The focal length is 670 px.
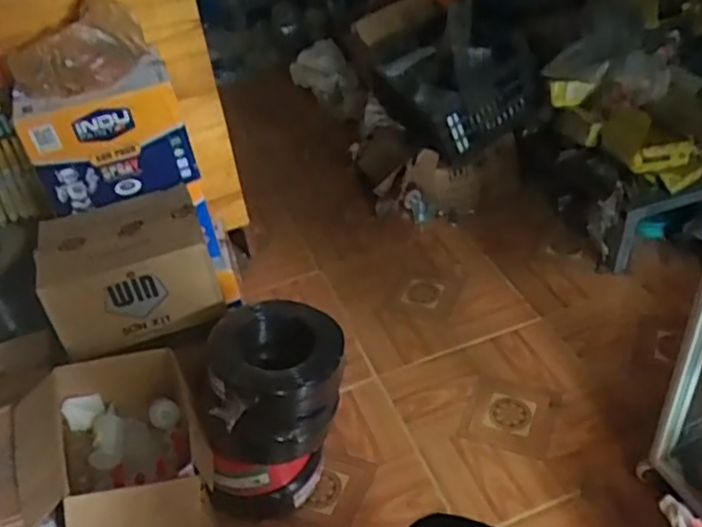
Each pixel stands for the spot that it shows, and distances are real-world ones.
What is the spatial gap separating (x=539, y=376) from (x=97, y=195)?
3.130 feet

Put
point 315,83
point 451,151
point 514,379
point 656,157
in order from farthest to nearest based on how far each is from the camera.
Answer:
point 315,83, point 451,151, point 656,157, point 514,379

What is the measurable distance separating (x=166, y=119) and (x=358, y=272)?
617 mm

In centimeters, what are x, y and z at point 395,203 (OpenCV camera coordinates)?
(12.2, -16.5, 183.7)

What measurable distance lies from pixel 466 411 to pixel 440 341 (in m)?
0.200

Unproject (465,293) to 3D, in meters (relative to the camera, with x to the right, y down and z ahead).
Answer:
(0.277, 0.073, 1.609)

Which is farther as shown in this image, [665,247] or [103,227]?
[665,247]

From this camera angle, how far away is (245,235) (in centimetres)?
175.4

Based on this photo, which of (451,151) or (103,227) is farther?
(451,151)

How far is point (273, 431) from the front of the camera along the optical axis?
41.52 inches

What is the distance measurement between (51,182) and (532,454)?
1027mm

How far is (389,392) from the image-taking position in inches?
55.04

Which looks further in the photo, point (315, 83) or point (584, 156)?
point (315, 83)

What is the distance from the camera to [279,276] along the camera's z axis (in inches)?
67.67

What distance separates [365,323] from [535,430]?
0.452 metres

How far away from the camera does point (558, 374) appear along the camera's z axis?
136.7 centimetres

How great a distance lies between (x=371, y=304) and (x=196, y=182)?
1.681 feet

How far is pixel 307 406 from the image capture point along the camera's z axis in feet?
3.524

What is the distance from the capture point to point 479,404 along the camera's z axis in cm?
134.7

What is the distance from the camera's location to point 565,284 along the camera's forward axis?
1.546 m

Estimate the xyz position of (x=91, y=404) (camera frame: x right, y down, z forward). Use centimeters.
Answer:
(-44.7, 24.4, 114.5)

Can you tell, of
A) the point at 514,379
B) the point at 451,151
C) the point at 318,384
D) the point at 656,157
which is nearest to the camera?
the point at 318,384

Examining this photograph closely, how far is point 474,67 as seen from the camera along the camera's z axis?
169.0 centimetres
